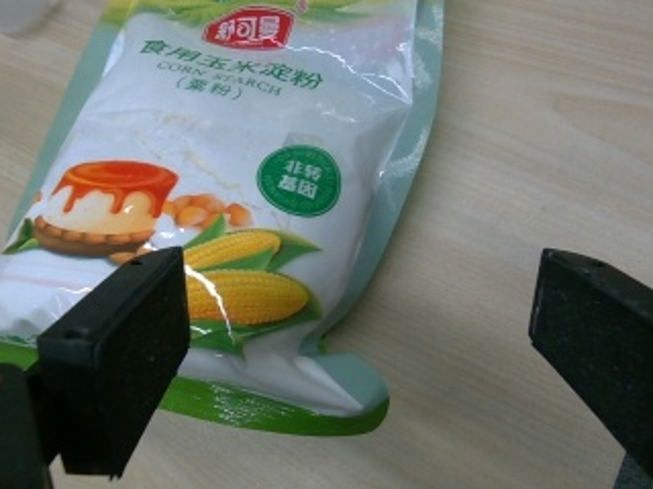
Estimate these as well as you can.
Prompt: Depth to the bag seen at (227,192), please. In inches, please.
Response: approx. 4.9 inches

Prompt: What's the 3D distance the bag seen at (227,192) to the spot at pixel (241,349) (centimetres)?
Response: approx. 4.3 centimetres

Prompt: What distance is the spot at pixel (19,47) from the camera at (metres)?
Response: approx. 0.235 metres

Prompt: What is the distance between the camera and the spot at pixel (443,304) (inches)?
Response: approx. 5.9 inches

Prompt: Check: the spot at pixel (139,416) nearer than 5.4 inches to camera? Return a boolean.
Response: true

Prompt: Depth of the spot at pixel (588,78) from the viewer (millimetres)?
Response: approx. 160 millimetres

